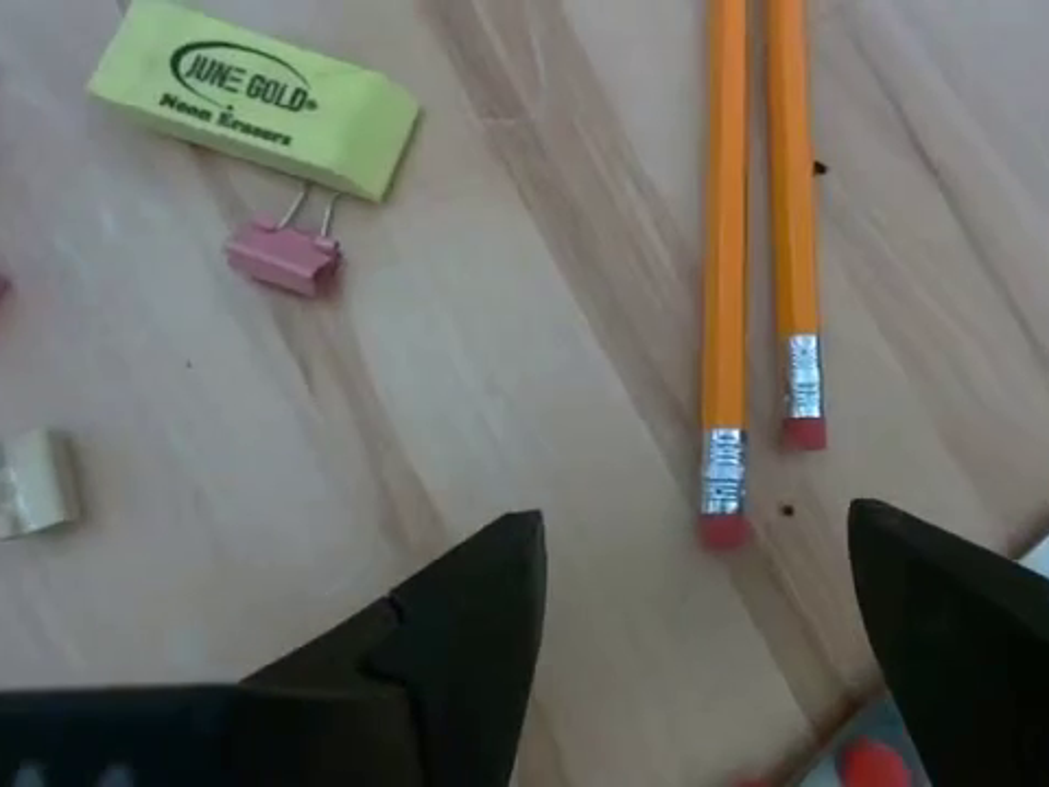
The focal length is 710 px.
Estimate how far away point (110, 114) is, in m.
0.116
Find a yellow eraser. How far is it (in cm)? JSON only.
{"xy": [252, 99], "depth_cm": 11.4}
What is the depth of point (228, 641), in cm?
10.7
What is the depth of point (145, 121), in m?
0.115
